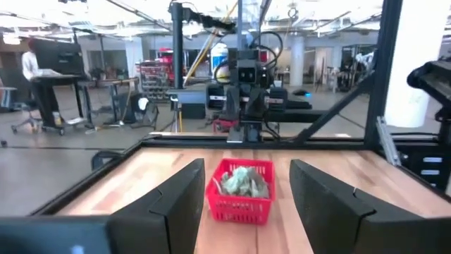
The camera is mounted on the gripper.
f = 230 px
Input: How much more must the gripper move forward for its fingers to be level with the red basket located at (237, 209)?
Output: About 20.3 centimetres.
Input: Seen from my wrist camera, is the red basket located at (237, 209) above or below my line, and how far?
Output: Down 18.9 centimetres.
